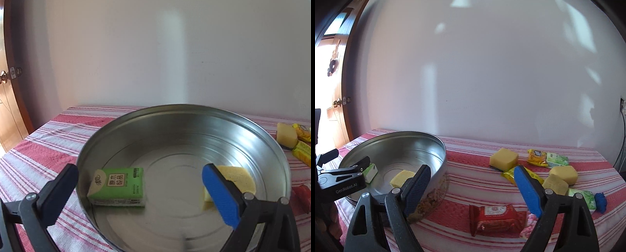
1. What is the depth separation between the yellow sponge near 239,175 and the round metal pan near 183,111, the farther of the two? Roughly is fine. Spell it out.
eleven centimetres
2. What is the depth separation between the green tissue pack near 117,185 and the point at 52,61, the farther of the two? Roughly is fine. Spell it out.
twenty-nine centimetres
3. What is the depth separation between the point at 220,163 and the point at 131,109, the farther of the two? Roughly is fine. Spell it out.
twenty-two centimetres
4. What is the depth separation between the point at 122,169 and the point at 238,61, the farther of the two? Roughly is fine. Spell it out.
fourteen centimetres
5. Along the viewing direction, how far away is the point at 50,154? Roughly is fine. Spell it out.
twenty-five centimetres
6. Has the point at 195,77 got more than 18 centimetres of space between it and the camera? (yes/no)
yes
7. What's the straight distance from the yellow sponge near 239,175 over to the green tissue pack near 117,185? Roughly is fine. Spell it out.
fifteen centimetres
